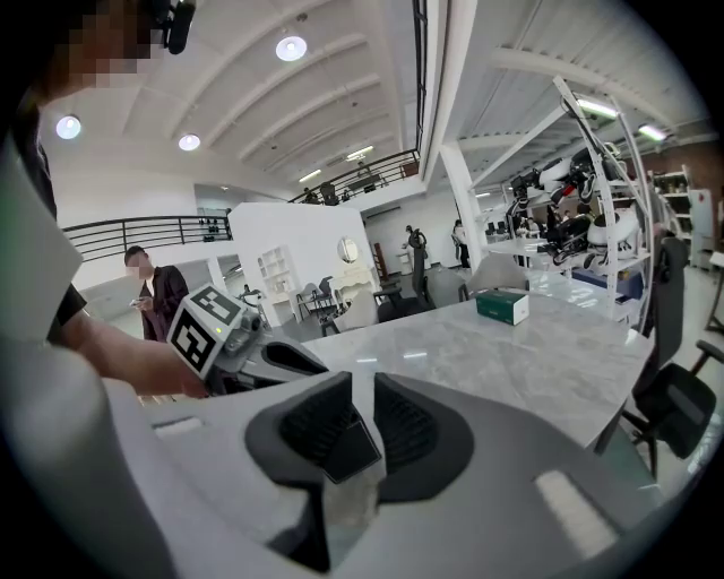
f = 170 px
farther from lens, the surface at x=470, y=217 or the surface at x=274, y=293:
The surface at x=274, y=293.
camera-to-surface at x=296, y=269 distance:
13.4 ft.
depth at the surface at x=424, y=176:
12.6 ft.
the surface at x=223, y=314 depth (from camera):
0.5 ft.
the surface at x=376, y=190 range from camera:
14.8 ft.
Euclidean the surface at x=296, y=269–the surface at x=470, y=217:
12.5 ft.
